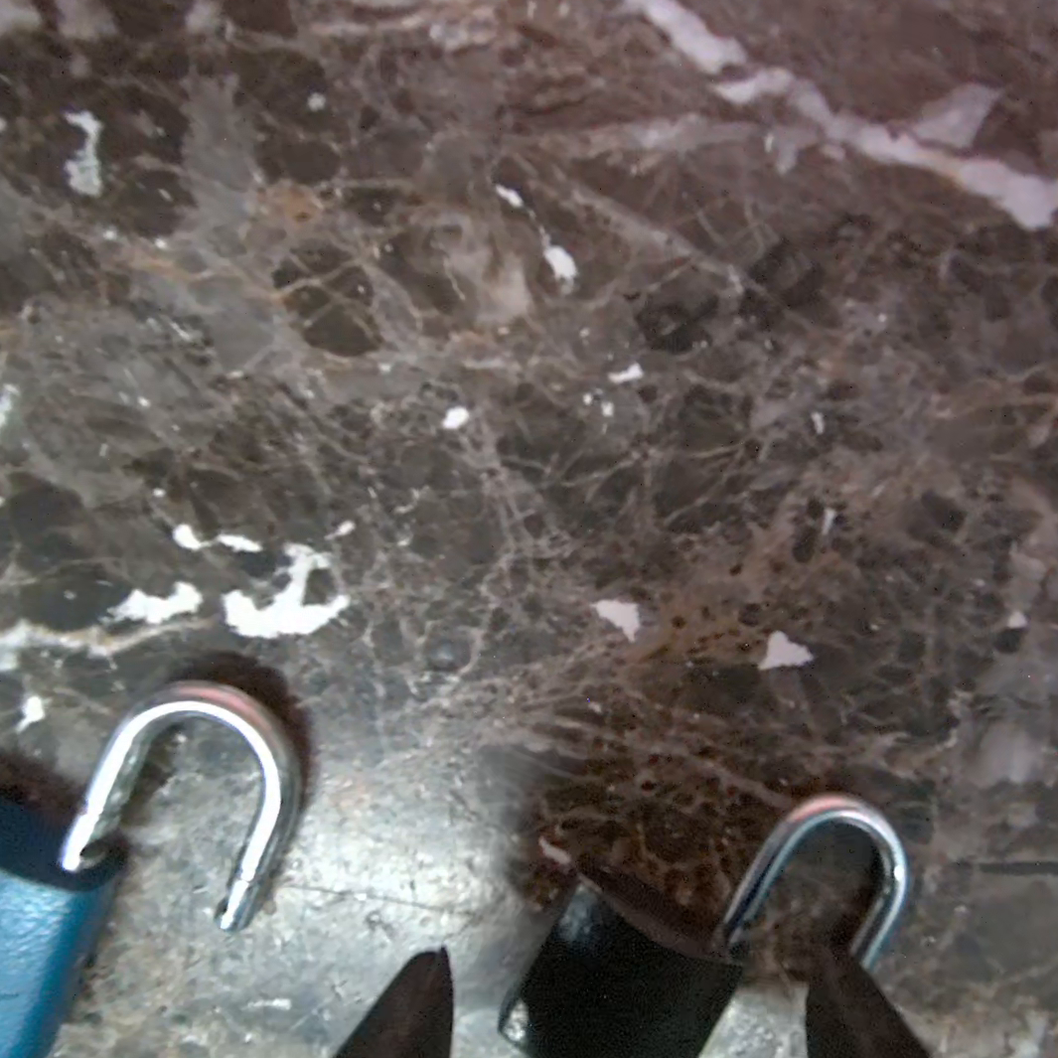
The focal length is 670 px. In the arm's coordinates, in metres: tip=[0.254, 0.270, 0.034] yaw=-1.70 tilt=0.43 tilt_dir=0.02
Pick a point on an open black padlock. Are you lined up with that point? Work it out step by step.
Open black padlock: pixel (624, 1002)
Spot straight below the gripper: (619, 954)
Offset right in the image ~ 0.000 m
Offset up in the image ~ -0.008 m
Image right, in the arm's axes = (cos(yaw), sin(yaw)) = (cos(-1.70), sin(-1.70)) = (-0.129, -0.992)
Image up, in the arm's axes = (-sin(yaw), cos(yaw)) = (0.992, -0.129)
Move = offset right * image right + offset up * image up = 0.000 * (-0.129, -0.992) + (-0.008) * (0.992, -0.129) = (-0.008, 0.001) m
New position = tip + move = (0.254, 0.270) + (-0.008, 0.001) = (0.246, 0.271) m
Distance to move = sqrt((-0.008)**2 + 0.001**2) = 0.008 m
Lined up (within 0.02 m)? 0.008 < 0.02, so yes
